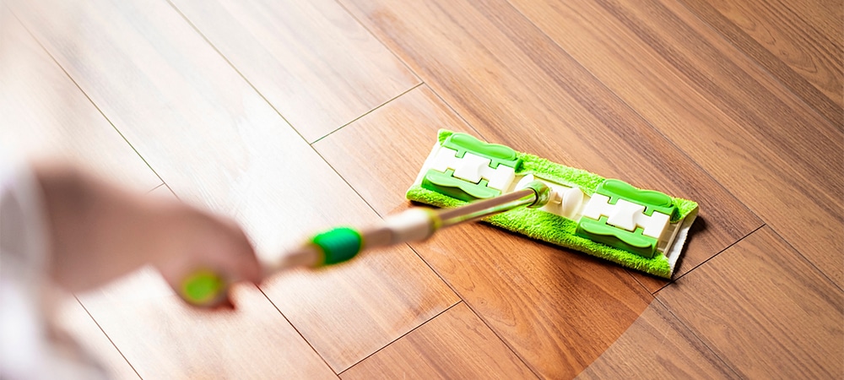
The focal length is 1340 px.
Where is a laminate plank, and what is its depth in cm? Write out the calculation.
Location: (389, 147)
Edges: (347, 181), (446, 105)
Size in pixels = sqrt((446 - 347)^2 + (181 - 105)^2) = 125 px
Physical size: about 19.2 cm
Depth = focal length * physical size / size in pixels = 1340 * 19.2 / 125 = 205.8 cm
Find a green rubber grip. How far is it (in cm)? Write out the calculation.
Location: (338, 245)
Edges: (316, 246), (362, 240)
Size in pixels = sqrt((362 - 316)^2 + (246 - 240)^2) = 46 px
Physical size: about 4.8 cm
Depth = focal length * physical size / size in pixels = 1340 * 4.8 / 46 = 139.8 cm
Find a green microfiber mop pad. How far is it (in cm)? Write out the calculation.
Location: (564, 224)
Edges: (419, 173), (683, 241)
Size in pixels = sqrt((683 - 419)^2 + (241 - 173)^2) = 273 px
Physical size: about 38.8 cm
Depth = focal length * physical size / size in pixels = 1340 * 38.8 / 273 = 190.4 cm
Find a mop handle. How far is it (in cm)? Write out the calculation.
Location: (368, 239)
Edges: (178, 292), (548, 188)
Size in pixels = sqrt((548 - 178)^2 + (292 - 188)^2) = 384 px
Physical size: about 41.5 cm
Depth = focal length * physical size / size in pixels = 1340 * 41.5 / 384 = 144.8 cm
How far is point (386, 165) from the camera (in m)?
2.033
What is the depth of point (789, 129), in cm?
206.9
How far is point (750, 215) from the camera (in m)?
1.953
